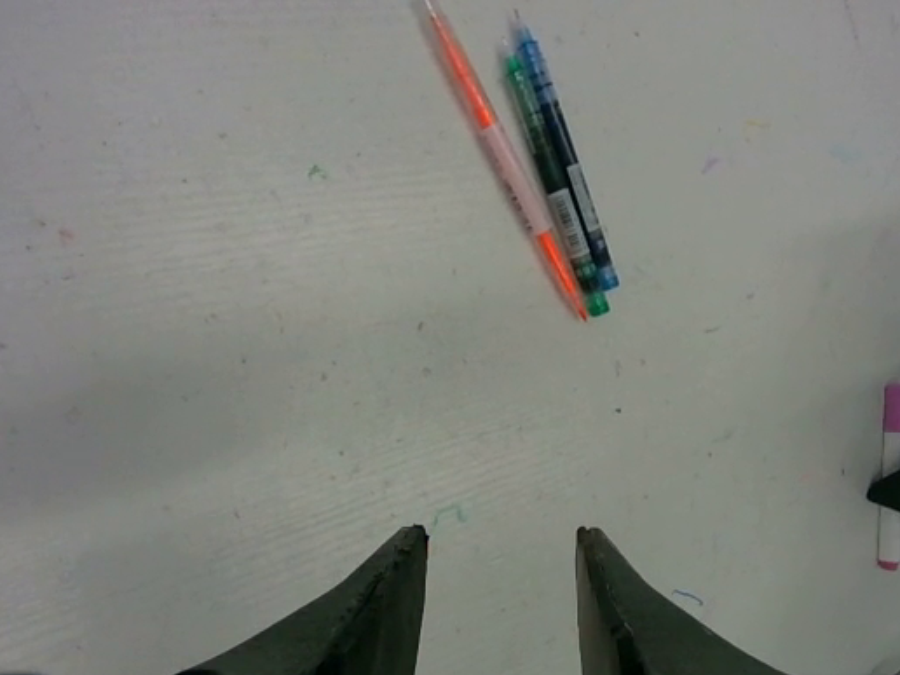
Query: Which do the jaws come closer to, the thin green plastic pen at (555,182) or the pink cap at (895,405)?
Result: the thin green plastic pen
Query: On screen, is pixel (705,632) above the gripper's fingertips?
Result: no
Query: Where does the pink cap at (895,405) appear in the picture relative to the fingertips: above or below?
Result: above
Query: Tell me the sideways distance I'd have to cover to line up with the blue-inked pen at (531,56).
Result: right by 0.1 in
